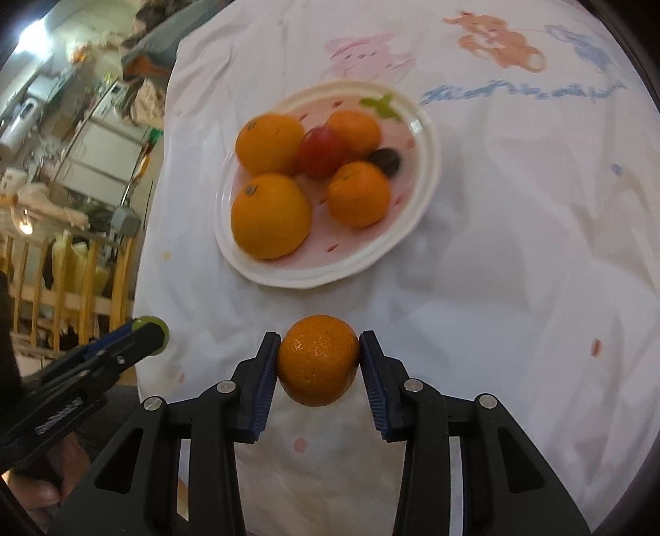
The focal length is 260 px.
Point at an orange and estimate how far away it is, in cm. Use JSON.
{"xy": [271, 211], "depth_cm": 15.6}
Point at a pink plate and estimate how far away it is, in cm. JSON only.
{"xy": [335, 252], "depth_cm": 17.5}
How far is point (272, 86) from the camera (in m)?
0.250
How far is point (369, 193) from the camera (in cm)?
14.8
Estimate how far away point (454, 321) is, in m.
0.125
